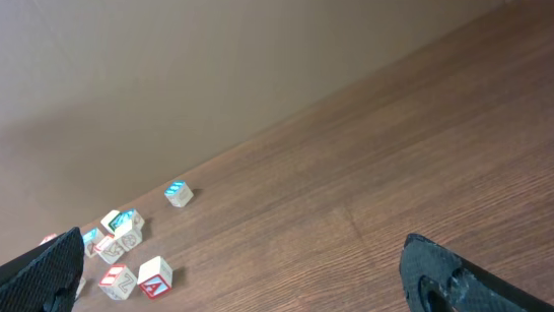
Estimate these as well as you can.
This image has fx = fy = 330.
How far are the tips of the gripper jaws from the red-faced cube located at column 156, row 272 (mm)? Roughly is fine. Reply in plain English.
Approximately 327 mm.
